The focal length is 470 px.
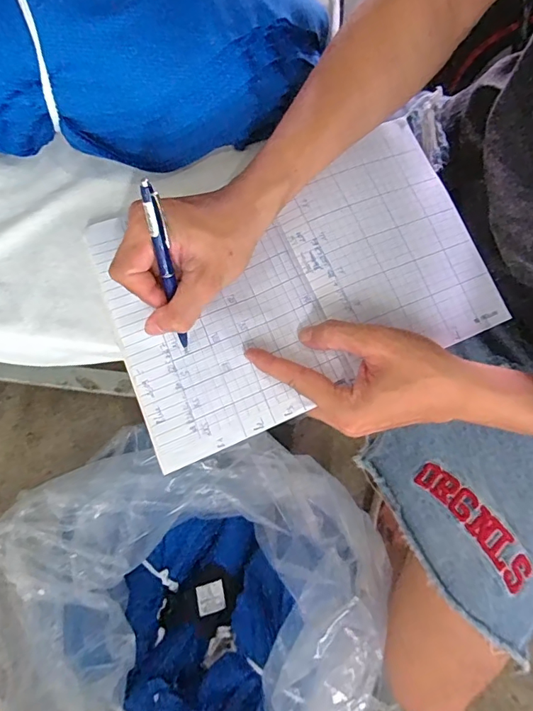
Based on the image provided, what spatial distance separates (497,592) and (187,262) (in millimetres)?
395

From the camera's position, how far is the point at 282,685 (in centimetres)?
51.0

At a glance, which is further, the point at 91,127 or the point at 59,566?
the point at 59,566

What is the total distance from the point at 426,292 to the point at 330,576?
42.3cm

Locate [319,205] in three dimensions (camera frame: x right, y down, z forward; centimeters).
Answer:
(4.5, -12.9, 38.5)

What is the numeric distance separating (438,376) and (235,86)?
0.266 metres

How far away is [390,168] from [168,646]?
0.769m

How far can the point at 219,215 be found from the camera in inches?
12.66

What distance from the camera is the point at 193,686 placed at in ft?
2.439

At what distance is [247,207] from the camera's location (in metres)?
0.330

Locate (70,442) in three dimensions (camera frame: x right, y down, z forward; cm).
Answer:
(-41.7, 17.6, 103.4)

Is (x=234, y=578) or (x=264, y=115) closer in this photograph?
(x=264, y=115)

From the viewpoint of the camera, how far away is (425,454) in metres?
0.496

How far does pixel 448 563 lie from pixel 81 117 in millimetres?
504

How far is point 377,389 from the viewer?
1.073 feet

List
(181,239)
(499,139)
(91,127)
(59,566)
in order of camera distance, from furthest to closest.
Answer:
(59,566), (499,139), (91,127), (181,239)

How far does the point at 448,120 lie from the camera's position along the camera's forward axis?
46.7 centimetres

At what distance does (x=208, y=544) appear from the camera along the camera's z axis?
32.18 inches

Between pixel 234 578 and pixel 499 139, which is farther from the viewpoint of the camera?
pixel 234 578

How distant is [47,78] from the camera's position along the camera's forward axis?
323 millimetres

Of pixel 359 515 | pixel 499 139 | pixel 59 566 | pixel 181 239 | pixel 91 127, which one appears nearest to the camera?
pixel 181 239

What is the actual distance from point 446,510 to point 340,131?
36.2 cm

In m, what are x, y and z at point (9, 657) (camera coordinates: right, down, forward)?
(-0.304, 0.350, 0.608)
